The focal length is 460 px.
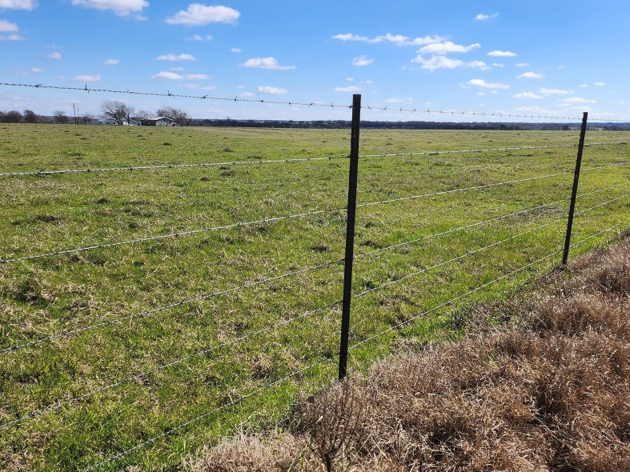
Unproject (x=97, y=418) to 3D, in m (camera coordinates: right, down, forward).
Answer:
(-2.02, 1.70, 4.38)

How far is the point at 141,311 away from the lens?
6713 mm

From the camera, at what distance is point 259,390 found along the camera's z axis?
15.4ft

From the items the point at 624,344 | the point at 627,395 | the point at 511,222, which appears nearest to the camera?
the point at 627,395

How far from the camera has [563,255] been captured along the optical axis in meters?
7.83

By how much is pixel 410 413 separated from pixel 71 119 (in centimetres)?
679

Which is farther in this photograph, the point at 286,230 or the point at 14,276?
the point at 286,230

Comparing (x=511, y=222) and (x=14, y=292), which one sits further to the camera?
(x=511, y=222)

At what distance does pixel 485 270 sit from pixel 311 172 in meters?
15.4

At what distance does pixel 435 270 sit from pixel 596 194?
1199 cm

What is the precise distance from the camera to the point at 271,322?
635 centimetres

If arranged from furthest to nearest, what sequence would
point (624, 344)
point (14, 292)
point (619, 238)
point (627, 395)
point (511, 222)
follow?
point (511, 222) > point (619, 238) > point (14, 292) > point (624, 344) > point (627, 395)

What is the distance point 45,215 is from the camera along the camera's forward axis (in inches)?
468

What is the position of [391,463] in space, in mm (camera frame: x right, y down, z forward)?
(504, 1505, 2964)

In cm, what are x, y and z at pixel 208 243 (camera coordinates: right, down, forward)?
(-224, 17, 989)

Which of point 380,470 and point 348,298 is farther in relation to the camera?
point 348,298

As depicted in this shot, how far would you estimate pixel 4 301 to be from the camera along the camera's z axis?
22.5ft

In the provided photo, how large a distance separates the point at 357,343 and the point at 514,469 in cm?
285

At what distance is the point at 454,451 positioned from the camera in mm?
3184

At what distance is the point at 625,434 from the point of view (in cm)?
337

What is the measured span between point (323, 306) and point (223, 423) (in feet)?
9.44

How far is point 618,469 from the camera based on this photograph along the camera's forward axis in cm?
293

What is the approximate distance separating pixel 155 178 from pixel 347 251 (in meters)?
17.4
